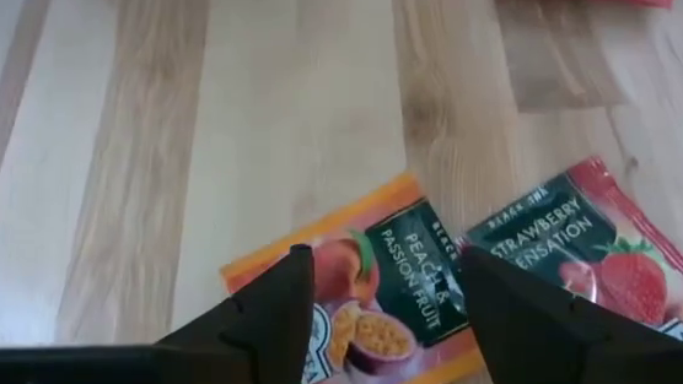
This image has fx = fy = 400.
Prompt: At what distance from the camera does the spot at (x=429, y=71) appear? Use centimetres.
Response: Somewhere near 16.1 cm.

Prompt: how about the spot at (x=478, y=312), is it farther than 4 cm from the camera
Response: Yep.

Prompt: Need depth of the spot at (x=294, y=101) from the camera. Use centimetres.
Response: It's roughly 16.6 cm from the lens.

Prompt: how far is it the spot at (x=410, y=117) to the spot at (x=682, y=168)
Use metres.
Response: Looks like 0.095 m.

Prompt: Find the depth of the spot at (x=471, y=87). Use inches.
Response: Close to 6.1 in.

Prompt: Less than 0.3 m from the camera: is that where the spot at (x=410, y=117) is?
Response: Yep.

